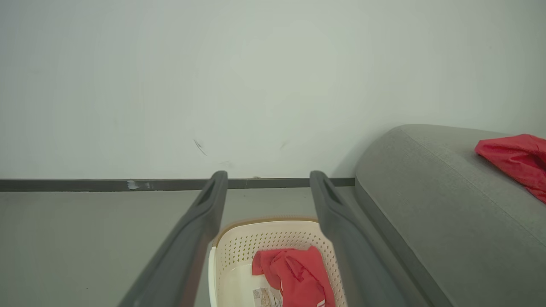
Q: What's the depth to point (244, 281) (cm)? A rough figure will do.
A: about 48 centimetres
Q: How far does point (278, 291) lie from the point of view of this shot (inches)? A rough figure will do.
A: about 18 inches
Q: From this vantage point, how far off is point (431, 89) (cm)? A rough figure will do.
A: about 64 centimetres
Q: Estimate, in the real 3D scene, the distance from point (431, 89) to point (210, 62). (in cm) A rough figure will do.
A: about 66 centimetres
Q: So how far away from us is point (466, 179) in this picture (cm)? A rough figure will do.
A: about 44 centimetres
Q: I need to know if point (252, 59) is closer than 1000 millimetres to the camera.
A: yes
